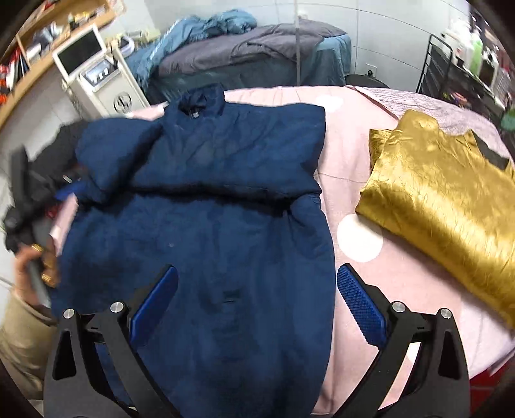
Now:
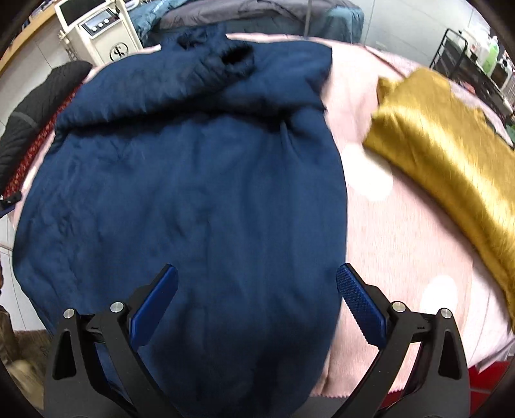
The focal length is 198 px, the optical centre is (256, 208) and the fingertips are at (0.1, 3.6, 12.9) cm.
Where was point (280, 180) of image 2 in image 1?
[285, 268]
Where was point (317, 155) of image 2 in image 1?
[313, 243]
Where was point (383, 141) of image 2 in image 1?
[372, 211]
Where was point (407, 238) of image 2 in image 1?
[395, 289]
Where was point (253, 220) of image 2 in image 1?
[267, 299]
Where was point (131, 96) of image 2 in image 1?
[146, 179]
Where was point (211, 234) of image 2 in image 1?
[235, 310]
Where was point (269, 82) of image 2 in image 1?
[270, 169]
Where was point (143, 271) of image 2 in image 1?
[186, 336]
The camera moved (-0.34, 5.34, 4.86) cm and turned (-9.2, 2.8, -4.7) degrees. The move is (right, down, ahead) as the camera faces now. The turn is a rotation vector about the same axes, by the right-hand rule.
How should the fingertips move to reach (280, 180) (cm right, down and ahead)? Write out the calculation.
Same point in image 1: (285, 268)
Lens distortion: too large to triangulate
Depth by eye ≈ 15.1 cm
Right of the camera = (x - centre x) * depth / focal length = (280 - 256) * 15.1 / 198 = 1.8 cm
Down from the camera = (y - centre y) * depth / focal length = (180 - 208) * 15.1 / 198 = -2.1 cm
Offset = (right, down, depth) - fingertips = (1.8, -2.1, 15.1) - (0.1, 3.6, 12.9) = (1.7, -5.7, 2.2) cm
Would the fingertips close on that exact spot? no
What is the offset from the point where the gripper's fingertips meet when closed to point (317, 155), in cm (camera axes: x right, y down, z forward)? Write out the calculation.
Same point in image 1: (313, 243)
Lens distortion: too large to triangulate
Depth by eye ≈ 15.3 cm
Right of the camera ≈ 5.0 cm
Down from the camera ≈ -4.3 cm
Offset = (right, down, depth) - fingertips = (5.0, -4.3, 15.3) - (0.1, 3.6, 12.9) = (4.9, -7.9, 2.4) cm
Would the fingertips close on that exact spot? no
